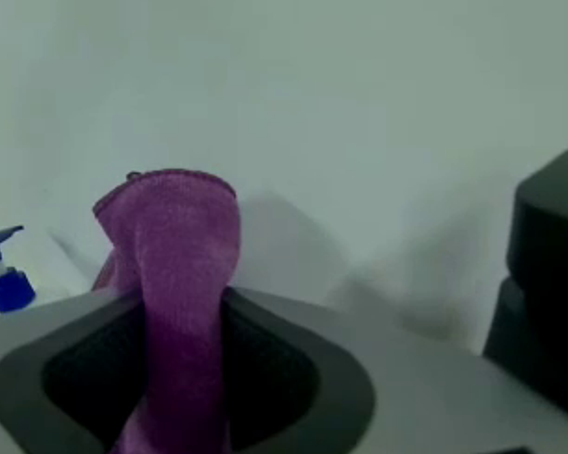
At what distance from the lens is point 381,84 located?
87 millimetres

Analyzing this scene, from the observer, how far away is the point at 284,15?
8.0cm

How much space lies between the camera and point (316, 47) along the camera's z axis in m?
0.084

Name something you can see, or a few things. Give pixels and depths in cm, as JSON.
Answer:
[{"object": "cloth", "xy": [169, 323], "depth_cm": 8.4}]

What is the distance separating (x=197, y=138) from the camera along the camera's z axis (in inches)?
4.22

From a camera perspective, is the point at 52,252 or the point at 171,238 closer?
the point at 171,238

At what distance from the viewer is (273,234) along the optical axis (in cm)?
12.1

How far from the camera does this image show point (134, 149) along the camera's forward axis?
116 millimetres

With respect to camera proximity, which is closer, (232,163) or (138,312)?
(138,312)

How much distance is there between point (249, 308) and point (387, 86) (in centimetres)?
8.3

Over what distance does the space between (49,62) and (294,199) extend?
155 millimetres

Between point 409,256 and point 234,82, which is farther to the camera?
point 409,256

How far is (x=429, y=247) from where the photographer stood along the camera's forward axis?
111mm

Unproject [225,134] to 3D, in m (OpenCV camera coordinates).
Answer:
(-0.022, -0.036, 0.104)

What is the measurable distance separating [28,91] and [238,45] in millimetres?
149

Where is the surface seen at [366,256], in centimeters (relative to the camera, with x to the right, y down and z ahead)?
(3.2, 1.2, 11.8)

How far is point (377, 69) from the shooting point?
0.085 metres

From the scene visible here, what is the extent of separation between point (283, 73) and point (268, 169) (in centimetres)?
3.7
